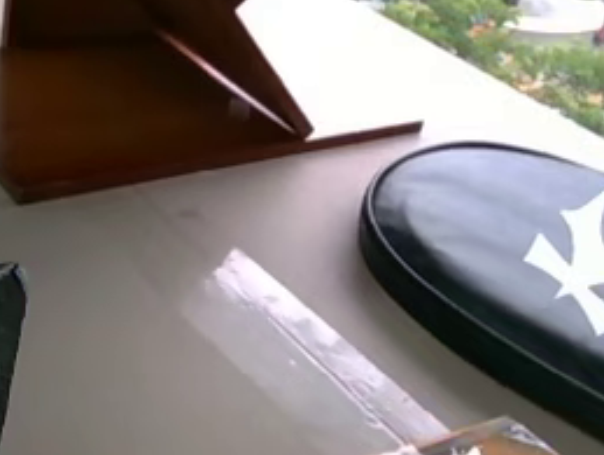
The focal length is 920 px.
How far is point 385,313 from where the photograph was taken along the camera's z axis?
395 millimetres

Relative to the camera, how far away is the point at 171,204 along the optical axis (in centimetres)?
43.3

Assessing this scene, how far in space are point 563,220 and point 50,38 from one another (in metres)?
0.306

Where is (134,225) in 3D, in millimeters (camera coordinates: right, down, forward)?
(-76, -1, 412)

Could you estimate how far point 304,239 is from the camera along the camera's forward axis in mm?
435

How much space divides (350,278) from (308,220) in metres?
0.048

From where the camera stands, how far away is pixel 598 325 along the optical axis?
1.232 feet

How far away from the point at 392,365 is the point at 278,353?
0.150ft

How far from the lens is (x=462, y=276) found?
1.275 ft

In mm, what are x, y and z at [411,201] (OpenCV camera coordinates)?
(52, -12, 438)

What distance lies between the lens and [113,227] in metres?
0.407

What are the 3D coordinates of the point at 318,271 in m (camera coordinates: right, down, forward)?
(0.007, 0.020, 0.413)

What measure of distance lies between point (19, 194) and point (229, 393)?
14.2cm

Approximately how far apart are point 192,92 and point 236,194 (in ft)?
0.322

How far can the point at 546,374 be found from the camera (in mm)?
352

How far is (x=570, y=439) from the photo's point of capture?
0.347 m

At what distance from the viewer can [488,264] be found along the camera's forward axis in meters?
0.399

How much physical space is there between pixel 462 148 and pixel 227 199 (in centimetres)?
14.4
